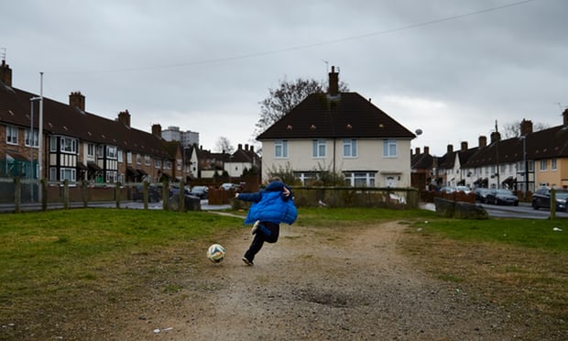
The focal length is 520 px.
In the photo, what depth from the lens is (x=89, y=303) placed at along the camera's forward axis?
5.86 metres

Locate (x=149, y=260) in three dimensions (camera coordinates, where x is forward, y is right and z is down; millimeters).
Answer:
(9047, -2337, 1571)

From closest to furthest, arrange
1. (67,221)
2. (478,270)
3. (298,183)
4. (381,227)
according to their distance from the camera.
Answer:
(478,270) → (67,221) → (381,227) → (298,183)

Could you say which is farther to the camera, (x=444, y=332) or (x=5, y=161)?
(x=5, y=161)

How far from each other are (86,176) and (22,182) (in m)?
36.2

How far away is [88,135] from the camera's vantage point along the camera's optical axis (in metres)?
53.3

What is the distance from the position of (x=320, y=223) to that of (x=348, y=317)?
13764 millimetres

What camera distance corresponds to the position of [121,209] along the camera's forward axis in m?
21.2

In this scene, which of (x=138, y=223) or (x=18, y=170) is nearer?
(x=138, y=223)

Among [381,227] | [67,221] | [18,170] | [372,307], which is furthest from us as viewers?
[18,170]

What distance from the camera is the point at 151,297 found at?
20.7 ft

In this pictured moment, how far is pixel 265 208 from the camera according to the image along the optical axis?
8.84m

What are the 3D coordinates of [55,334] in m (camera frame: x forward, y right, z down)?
(4.71, -2.07, 1.48)

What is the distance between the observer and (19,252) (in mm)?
9188

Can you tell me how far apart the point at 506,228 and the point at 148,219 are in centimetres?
1155

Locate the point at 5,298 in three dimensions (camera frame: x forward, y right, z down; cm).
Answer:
(590, -317, 145)

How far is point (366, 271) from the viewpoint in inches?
332

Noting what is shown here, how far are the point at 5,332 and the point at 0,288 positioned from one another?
76.5 inches

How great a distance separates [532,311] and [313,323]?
259cm

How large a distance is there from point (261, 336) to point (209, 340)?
475 millimetres

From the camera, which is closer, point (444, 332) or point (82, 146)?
point (444, 332)

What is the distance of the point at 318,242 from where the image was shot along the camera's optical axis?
500 inches

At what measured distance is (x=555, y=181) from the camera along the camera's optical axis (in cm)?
6134
